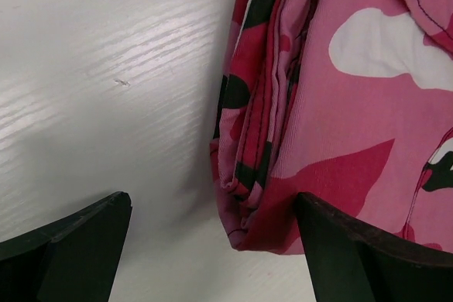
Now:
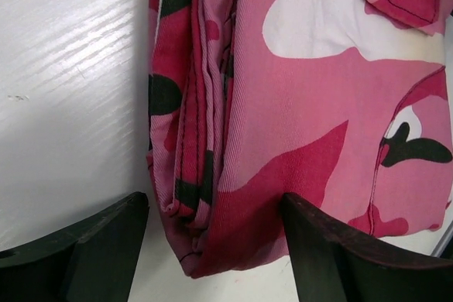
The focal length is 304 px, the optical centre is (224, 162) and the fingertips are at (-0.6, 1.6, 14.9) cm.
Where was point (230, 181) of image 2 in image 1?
[282, 170]
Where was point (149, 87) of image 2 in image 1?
[221, 87]
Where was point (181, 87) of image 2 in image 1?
[250, 88]
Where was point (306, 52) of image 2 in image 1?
[363, 71]
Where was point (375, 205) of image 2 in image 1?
[411, 226]
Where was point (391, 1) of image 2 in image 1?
[450, 35]
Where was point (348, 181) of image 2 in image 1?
[388, 196]
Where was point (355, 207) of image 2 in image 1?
[390, 223]
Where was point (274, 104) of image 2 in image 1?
[329, 112]
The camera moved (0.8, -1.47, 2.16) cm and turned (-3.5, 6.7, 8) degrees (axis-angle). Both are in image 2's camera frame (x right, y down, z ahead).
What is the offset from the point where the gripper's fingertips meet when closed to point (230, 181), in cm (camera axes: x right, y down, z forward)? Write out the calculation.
Same point in image 1: (282, 170)
Lens distortion: small
Without the rotation = (282, 170) rotated by (3.5, -6.7, -8) degrees = (245, 146)
Disparity in y = 146 - 181 = -35 px
Pixels from centre = 146 - 162 = -16 px
Depth = (focal length * move down - pixels from centre * move ahead) / disparity = (304 * (-1.47) - (-16) * 2.16) / (-35) = (-446.88 - (-34.56)) / (-35) = -412.32 / (-35) = 11.8 cm
Right of the camera = (x - centre x) * depth / focal length = (230 - 224) * 11.8 / 304 = 0.2 cm
Down from the camera = (y - centre y) * depth / focal length = (181 - 162) * 11.8 / 304 = 0.7 cm
From the fingertips = (right, down, depth) - fingertips = (0.2, 0.7, 11.8) - (-0.6, 1.6, 14.9) = (0.8, -0.9, -3.1) cm
Between the fingers? no
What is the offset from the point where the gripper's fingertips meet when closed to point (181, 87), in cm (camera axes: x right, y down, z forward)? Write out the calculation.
Same point in image 1: (250, 88)
Lens distortion: small
Without the rotation = (250, 88) rotated by (3.5, -6.7, -8) degrees = (203, 68)
Disparity in x = 203 - 181 = 22 px
Pixels from centre = 203 - 224 = -21 px
Depth = (focal length * move right - pixels from centre * move ahead) / disparity = (304 * 0.8 - (-21) * 2.16) / 22 = (243.2 - (-45.36)) / 22 = 288.56 / 22 = 13.1 cm
Right of the camera = (x - centre x) * depth / focal length = (181 - 224) * 13.1 / 304 = -1.9 cm
Down from the camera = (y - centre y) * depth / focal length = (87 - 162) * 13.1 / 304 = -3.2 cm
From the fingertips = (right, down, depth) - fingertips = (-1.9, -3.2, 13.1) - (-0.6, 1.6, 14.9) = (-1.3, -4.8, -1.8) cm
Between the fingers? no
